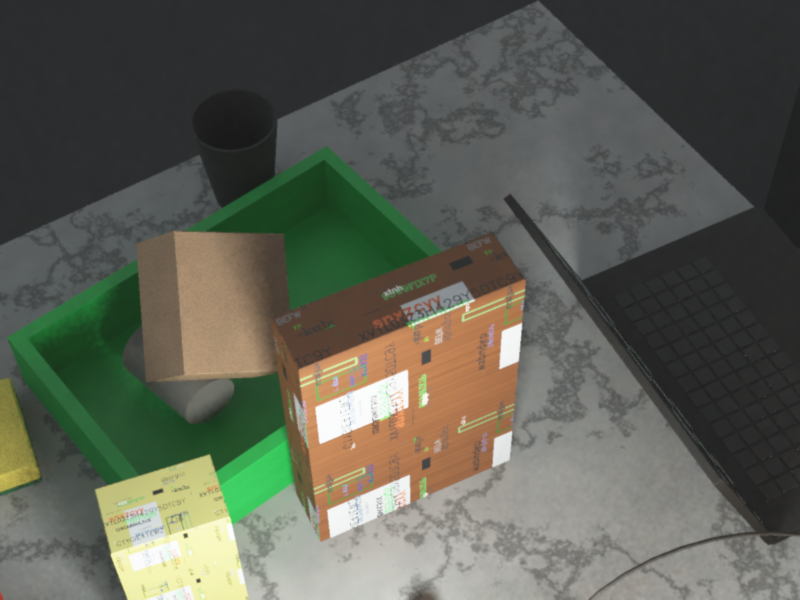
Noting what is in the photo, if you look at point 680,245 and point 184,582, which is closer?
point 184,582

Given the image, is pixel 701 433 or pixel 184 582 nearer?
pixel 184 582

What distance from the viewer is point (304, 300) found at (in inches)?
57.16

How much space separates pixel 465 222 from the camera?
59.65 inches

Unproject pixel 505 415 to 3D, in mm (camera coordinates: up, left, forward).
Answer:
(-103, -94, 1269)

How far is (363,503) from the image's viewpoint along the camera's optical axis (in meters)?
1.271

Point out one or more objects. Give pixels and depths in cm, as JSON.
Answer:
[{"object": "box", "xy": [172, 535], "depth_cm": 111.2}, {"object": "laptop", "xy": [713, 351], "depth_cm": 139.4}]

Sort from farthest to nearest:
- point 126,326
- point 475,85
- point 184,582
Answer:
point 475,85 → point 126,326 → point 184,582

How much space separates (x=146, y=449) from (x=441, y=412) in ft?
1.014

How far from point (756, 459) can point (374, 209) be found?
1.456ft

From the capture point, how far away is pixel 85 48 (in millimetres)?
2755

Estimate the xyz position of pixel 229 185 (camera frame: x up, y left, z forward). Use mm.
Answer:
(119, 177, 1481)

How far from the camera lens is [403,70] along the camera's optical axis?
1656mm

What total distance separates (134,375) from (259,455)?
17.4cm

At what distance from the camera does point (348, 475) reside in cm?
122.2

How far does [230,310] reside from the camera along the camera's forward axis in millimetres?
1261

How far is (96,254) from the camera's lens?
1.496 meters

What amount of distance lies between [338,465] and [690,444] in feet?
0.959
